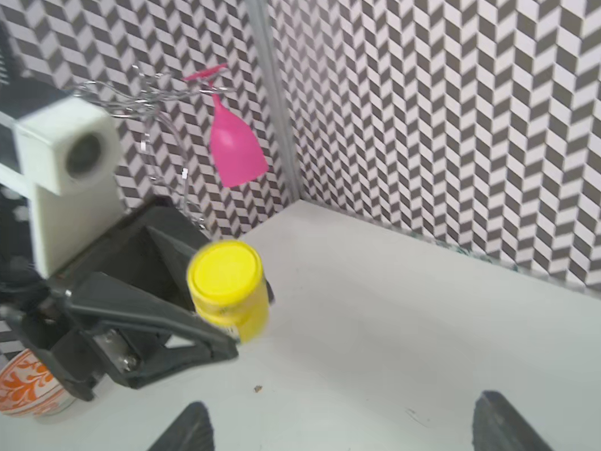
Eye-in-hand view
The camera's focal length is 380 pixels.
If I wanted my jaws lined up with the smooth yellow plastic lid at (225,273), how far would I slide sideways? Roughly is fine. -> left by 46mm
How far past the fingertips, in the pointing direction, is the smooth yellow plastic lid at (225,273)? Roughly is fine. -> ~75mm
